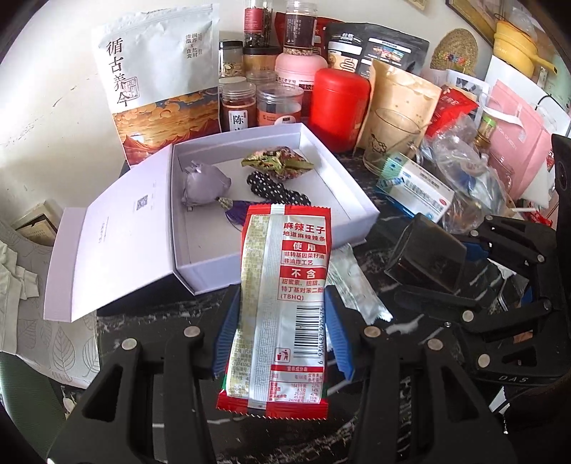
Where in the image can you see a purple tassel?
(240, 212)

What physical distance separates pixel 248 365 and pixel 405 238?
0.114 metres

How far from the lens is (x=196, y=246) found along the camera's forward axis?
0.259 meters

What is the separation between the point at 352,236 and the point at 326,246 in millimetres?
133

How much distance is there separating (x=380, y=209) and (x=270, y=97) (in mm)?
259

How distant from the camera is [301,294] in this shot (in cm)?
11.6

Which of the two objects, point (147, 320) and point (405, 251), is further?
point (147, 320)

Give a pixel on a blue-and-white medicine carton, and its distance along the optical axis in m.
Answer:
(417, 188), 0.282 m

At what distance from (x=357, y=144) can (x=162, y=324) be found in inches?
16.52

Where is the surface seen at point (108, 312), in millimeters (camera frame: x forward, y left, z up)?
(194, 217, -103)

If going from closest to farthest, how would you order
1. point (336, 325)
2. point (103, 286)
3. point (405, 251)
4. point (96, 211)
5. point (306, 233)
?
point (336, 325)
point (405, 251)
point (306, 233)
point (103, 286)
point (96, 211)

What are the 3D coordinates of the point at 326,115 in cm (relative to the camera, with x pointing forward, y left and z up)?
(34.9, -7.9, 20.4)

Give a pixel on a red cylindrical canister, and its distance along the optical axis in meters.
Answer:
(339,107), 0.326 meters

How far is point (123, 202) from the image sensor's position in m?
0.253

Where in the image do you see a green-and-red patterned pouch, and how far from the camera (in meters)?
[278, 161], 0.288 meters

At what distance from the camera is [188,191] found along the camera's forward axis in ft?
0.863

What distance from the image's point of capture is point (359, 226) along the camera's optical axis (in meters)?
0.241

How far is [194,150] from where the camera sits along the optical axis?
1.063 ft

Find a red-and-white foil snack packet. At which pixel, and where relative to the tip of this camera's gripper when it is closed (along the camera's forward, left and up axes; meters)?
(281, 285), offset (-0.012, 0.000, 0.004)

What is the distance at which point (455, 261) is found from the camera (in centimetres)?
10.3

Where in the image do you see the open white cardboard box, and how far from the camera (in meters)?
[356,200], 0.272 meters

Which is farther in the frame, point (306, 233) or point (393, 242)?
point (393, 242)

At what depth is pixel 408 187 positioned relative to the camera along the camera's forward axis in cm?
29.4
